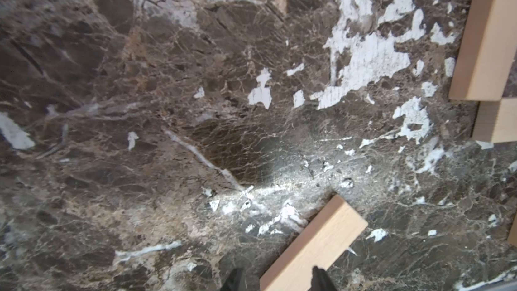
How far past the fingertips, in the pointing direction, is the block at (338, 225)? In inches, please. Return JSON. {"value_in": 2.0}
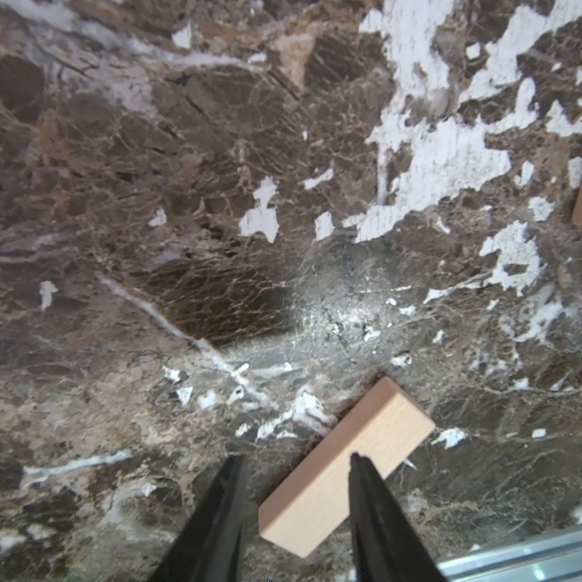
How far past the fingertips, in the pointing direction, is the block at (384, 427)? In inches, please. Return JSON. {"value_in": 1.5}
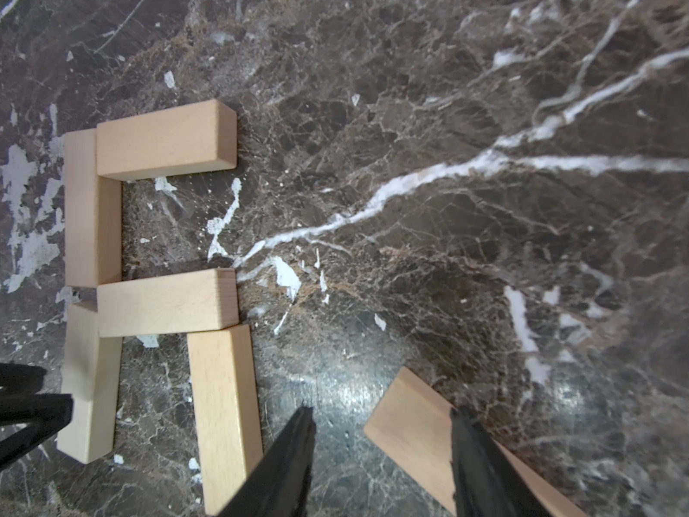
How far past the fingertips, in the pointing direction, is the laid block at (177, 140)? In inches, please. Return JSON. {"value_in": 3.9}
